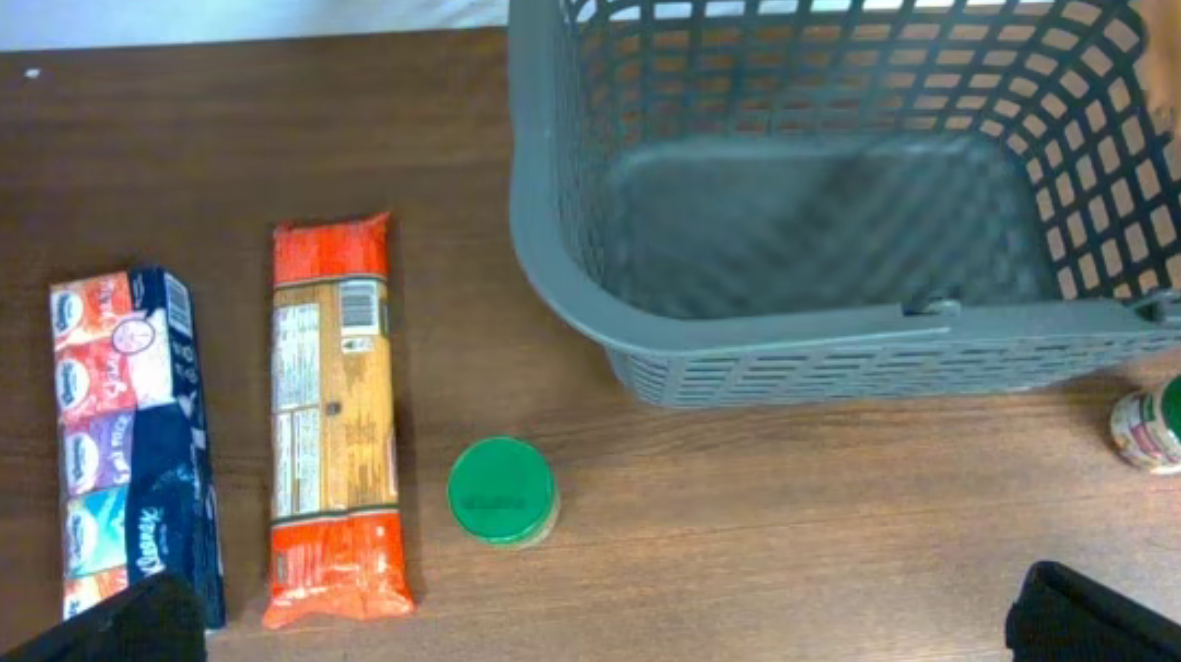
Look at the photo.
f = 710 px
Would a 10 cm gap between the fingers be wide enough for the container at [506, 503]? Yes
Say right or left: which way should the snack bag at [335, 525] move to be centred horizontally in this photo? Right
